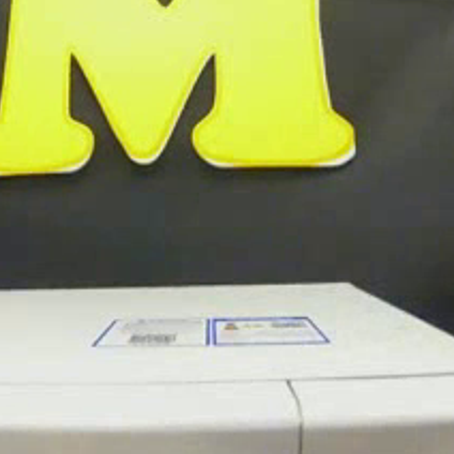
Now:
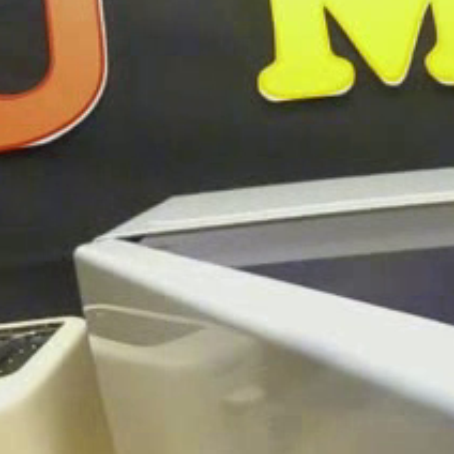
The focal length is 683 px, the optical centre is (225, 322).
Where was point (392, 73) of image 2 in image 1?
[145, 147]
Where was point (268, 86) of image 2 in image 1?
out of view
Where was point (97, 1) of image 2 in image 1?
out of view
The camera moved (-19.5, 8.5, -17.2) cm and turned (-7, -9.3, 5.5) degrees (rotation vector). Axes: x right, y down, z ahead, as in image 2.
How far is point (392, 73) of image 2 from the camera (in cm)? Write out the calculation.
In image 1: (145, 147)
Lens distortion: too large to triangulate
Estimated depth ≈ 73.1 cm
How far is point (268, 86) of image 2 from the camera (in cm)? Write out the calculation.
In image 1: out of view, so can't triangulate
Estimated depth ≈ 73.9 cm
